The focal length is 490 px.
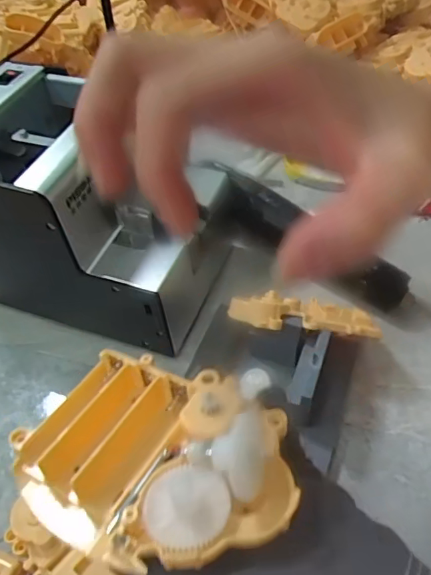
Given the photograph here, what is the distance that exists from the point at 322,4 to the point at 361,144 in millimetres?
480

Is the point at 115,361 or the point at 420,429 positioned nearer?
the point at 115,361

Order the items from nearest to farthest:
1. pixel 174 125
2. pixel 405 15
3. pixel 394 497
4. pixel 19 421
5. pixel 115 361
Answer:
pixel 174 125 < pixel 115 361 < pixel 394 497 < pixel 19 421 < pixel 405 15

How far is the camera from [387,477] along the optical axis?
0.299 metres

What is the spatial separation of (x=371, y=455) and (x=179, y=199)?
23.7 centimetres

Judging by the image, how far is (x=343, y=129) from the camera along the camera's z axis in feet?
0.469

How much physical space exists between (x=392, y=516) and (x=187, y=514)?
0.177 metres

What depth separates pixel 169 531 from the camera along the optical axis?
0.510 ft

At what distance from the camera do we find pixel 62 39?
492mm

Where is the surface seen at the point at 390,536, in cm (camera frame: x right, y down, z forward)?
(6.0, 8.6, 16.8)

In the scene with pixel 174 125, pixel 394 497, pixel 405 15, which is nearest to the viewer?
pixel 174 125

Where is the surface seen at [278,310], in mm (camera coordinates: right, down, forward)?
(40, 15, 311)

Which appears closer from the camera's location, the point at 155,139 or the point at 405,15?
the point at 155,139

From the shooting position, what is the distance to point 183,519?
0.518 ft

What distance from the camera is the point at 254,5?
1.798 feet

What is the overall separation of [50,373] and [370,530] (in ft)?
0.871

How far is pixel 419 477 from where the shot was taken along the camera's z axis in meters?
0.298

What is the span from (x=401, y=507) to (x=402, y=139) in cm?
23.1

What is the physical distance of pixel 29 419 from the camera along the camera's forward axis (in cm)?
34.5

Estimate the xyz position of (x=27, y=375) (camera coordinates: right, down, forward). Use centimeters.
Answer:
(-14.1, 6.6, 36.7)

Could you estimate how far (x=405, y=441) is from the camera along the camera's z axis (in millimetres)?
312

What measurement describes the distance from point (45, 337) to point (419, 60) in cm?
41.4

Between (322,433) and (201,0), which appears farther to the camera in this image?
(201,0)
